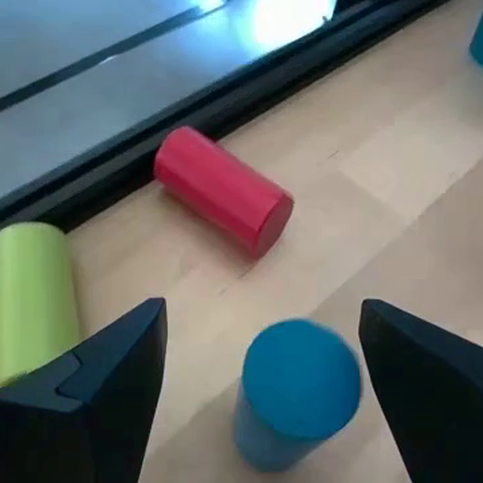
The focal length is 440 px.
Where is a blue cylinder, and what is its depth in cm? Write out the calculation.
Position in the image: (297, 401)
Opposite edges: (240, 388), (359, 407)
Apparent size = sqrt((359 - 240)^2 + (407 - 388)^2) = 121 px
True size ≈ 2.8 cm
Distance = focal length * true size / apparent size = 440 * 2.8 / 121 = 10.2 cm
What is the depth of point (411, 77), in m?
0.27
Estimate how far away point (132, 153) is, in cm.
19.9
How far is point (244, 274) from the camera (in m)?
0.19
